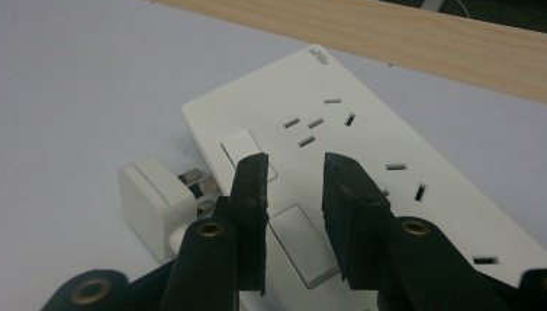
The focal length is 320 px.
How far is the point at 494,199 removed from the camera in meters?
0.143

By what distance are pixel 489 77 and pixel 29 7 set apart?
0.373 m

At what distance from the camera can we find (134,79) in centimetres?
21.1

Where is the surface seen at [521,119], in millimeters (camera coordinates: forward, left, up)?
(166, -129, 18)

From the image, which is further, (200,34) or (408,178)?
(200,34)

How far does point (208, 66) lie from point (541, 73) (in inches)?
8.72

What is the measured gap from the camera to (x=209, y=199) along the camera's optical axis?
0.470 ft

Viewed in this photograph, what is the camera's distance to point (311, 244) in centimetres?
11.3

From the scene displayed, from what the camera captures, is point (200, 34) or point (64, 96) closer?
point (64, 96)

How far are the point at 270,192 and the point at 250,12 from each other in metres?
0.204

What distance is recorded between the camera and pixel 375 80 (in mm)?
190

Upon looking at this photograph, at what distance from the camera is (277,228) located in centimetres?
11.7

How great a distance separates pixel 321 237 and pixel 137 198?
74 millimetres

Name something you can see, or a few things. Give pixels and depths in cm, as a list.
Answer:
- white plug (151, 204): 11.7 cm

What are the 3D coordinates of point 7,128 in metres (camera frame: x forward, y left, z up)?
(0.195, 0.168, 0.017)

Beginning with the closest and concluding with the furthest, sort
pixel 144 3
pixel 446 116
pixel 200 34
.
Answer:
pixel 446 116 → pixel 200 34 → pixel 144 3

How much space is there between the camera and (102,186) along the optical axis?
0.165 metres

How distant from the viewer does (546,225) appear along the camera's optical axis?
0.134 meters
